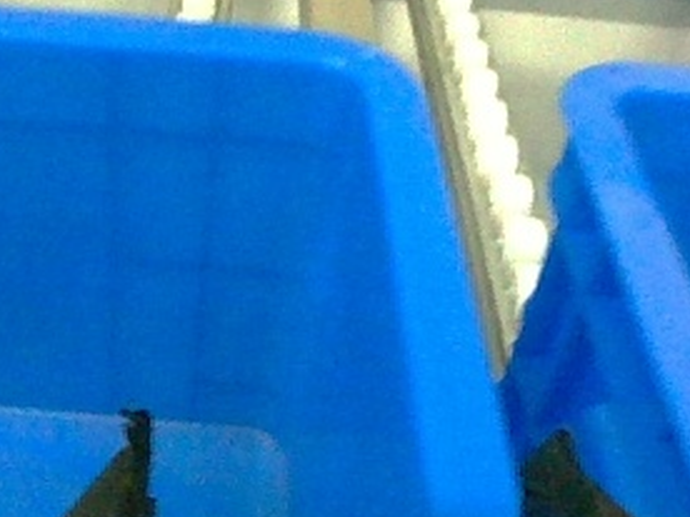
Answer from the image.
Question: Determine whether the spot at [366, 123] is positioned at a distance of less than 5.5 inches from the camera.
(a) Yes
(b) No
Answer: b

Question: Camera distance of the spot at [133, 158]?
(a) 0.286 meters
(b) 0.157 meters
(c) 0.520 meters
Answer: a

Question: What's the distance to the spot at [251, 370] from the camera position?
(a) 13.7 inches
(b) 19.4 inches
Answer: a

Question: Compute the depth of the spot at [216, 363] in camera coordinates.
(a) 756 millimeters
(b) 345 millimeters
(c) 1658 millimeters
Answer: b

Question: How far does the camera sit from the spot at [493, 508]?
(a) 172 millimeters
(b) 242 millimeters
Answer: a

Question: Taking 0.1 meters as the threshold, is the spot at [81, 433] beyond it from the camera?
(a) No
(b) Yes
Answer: b

